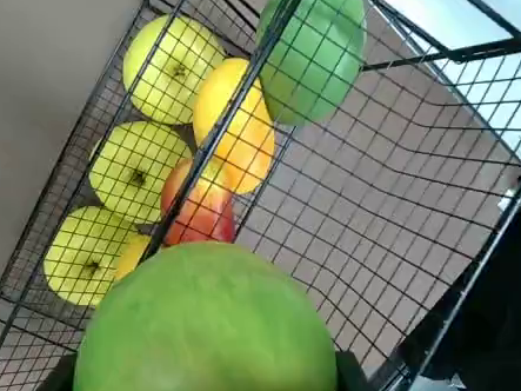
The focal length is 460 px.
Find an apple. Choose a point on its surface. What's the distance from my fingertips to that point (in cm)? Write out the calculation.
Where the fingertips would meet: pixel (213, 358), depth ≈ 15.6 cm
Apple: pixel (208, 360), depth ≈ 10.9 cm
Ahead = object depth - fingertip depth = 10.9 - 15.6 = -4.7 cm
Right of the fingertips ≈ 0.2 cm
Down from the fingertips ≈ -1.6 cm
Straight-line distance = √(ahead² + right² + down²) = √((-4.7)² + 0.2² + (-1.6)²) = 5.0 cm
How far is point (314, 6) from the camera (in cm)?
28.7
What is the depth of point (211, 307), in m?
0.117
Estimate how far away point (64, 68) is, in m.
0.524
